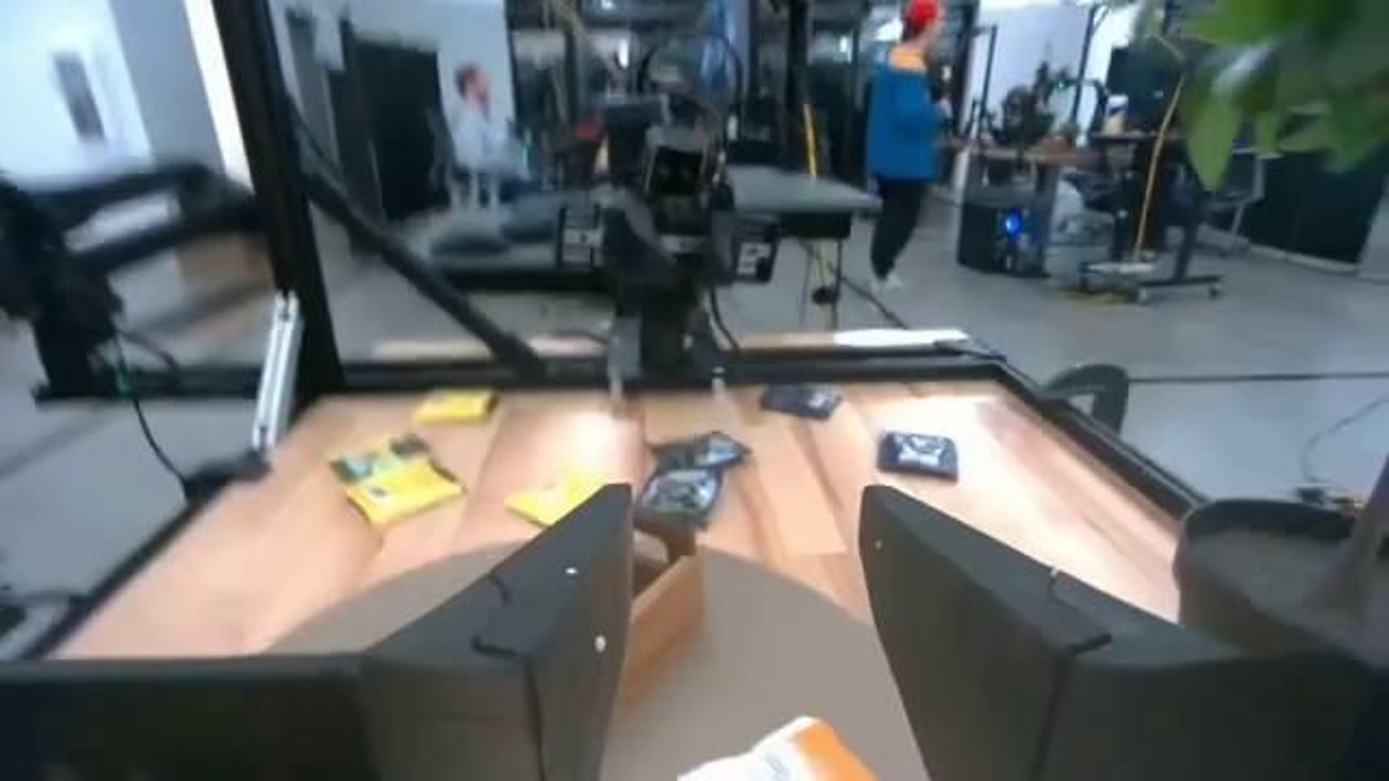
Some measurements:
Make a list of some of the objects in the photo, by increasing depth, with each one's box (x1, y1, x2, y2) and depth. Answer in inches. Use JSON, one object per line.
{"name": "green leafy plant", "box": [1181, 0, 1389, 187], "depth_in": 7.9}
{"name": "dark plant pot", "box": [1174, 499, 1389, 779], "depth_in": 12.4}
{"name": "wooden box", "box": [616, 523, 705, 714], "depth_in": 14.4}
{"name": "black snack packet", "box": [636, 469, 721, 527], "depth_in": 21.0}
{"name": "yellow snack packet", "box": [330, 434, 462, 527], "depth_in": 22.0}
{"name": "black snack packet", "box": [877, 432, 959, 479], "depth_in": 23.8}
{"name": "black snack packet", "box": [651, 432, 751, 471], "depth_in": 23.9}
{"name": "yellow snack packet", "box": [412, 388, 497, 423], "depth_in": 27.6}
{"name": "black snack packet", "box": [760, 386, 842, 421], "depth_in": 27.9}
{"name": "black computer tower", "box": [957, 187, 1040, 276], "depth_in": 188.6}

